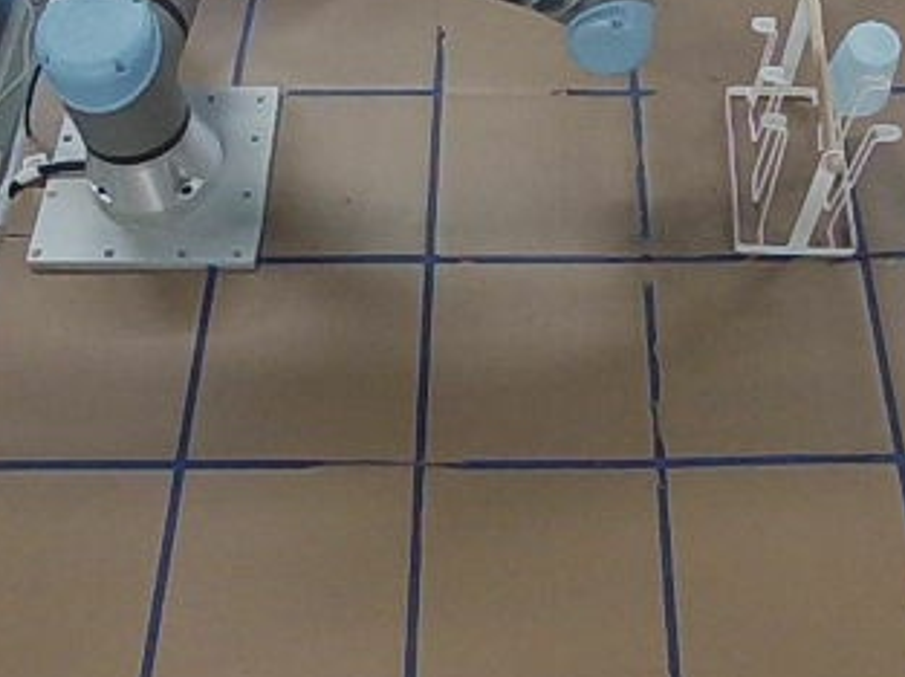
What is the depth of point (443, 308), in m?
1.15
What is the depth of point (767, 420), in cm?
108.1
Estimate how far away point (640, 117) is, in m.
1.27
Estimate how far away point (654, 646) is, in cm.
97.2
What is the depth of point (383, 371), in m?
1.11
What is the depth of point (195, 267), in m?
1.18
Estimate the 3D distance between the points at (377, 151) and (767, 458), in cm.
56.9
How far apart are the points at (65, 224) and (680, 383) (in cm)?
69.9
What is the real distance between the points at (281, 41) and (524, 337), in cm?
52.1
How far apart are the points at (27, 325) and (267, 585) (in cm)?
40.5
